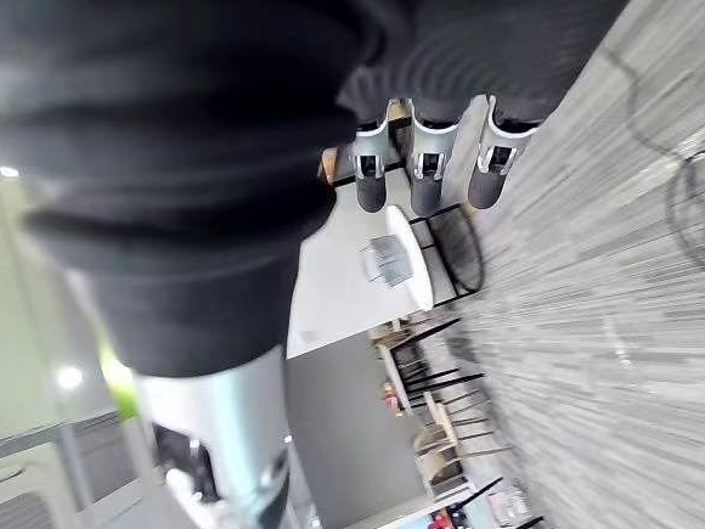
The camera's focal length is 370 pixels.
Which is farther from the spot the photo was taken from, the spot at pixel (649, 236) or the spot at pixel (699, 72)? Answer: the spot at pixel (649, 236)
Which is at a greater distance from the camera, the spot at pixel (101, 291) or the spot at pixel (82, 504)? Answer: the spot at pixel (82, 504)
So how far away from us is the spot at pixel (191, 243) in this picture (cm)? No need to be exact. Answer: 7 centimetres
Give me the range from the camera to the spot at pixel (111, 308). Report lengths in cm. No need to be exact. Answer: 9 centimetres
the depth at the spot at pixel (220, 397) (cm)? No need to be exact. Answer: 11 centimetres
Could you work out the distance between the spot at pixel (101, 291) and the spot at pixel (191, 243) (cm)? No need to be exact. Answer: 4 centimetres
